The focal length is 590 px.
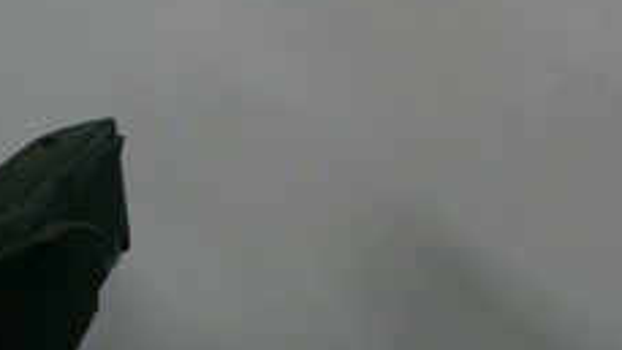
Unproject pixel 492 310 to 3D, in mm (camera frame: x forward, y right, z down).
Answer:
(141, 43, 32)

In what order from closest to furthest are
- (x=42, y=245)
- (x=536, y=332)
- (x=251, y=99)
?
(x=42, y=245) < (x=536, y=332) < (x=251, y=99)

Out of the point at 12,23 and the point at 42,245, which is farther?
the point at 12,23

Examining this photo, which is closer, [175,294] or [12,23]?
[175,294]

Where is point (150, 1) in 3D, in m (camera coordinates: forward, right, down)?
(0.169, -0.046, -0.051)

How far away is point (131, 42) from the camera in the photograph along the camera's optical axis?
0.166 meters

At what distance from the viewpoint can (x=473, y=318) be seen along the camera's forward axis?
0.140 metres

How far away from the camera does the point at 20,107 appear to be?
162 millimetres

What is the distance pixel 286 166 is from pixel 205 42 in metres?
0.044

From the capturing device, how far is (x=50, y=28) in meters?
0.169

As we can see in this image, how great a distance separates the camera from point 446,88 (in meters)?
0.157

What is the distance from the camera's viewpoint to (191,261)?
147mm

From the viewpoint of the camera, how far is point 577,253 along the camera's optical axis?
143 millimetres

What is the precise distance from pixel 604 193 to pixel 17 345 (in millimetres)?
133

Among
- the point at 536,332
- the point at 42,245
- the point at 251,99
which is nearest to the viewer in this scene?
the point at 42,245

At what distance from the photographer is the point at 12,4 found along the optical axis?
172mm

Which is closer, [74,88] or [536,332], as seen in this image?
[536,332]

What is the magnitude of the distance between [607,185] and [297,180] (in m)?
0.079

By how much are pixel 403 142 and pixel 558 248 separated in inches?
1.81

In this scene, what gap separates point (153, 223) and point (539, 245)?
0.313ft

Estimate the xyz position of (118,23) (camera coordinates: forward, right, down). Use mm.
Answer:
(168, -55, -44)

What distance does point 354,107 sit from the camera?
0.157 metres
